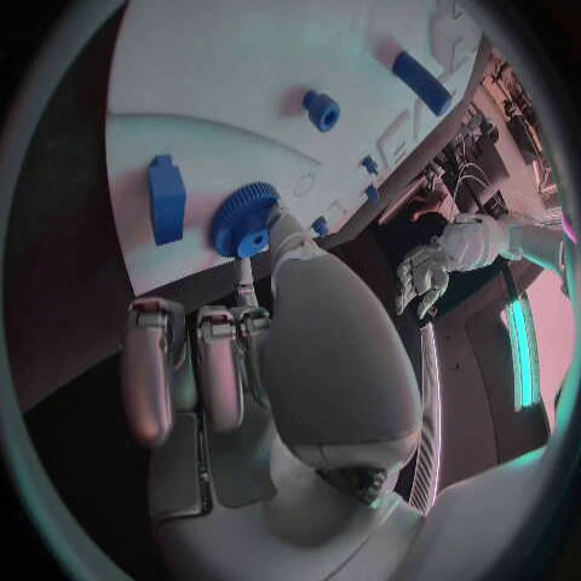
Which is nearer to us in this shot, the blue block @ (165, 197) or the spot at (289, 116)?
the blue block @ (165, 197)
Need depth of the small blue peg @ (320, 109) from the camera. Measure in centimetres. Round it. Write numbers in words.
five centimetres
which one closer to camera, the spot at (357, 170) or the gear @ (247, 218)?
the gear @ (247, 218)
